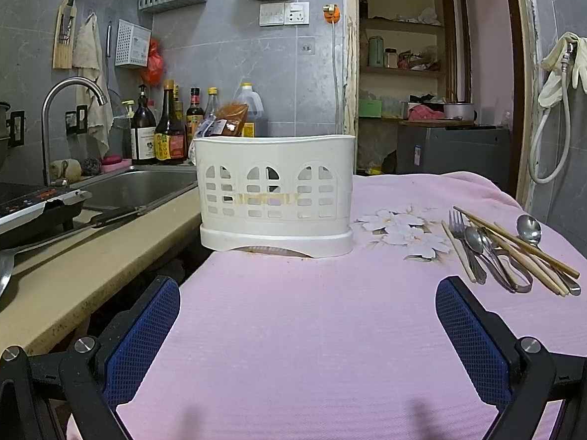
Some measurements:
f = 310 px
Looking at this photo, what's the depth of the shiny metal spoon at (x=530, y=232)?
1) 319 millimeters 2) 603 millimeters
1
Figure out the length of the white plastic utensil basket at (x=268, y=191).
1) 84 millimeters 2) 176 millimeters
2
Can the hand, opened 180 millimeters, get around the white plastic utensil basket at (x=268, y=191)?
1) No 2) Yes
2
Quick one: the pink cloth at (x=296, y=378) or the white plastic utensil basket at (x=268, y=191), which is farther out from the camera?
1) the white plastic utensil basket 2) the pink cloth
1
For the log: distance between the white plastic utensil basket at (x=268, y=191) and the shiny metal spoon at (x=530, y=232)?
1) 341 millimeters 2) 127 millimeters 3) 208 millimeters
1
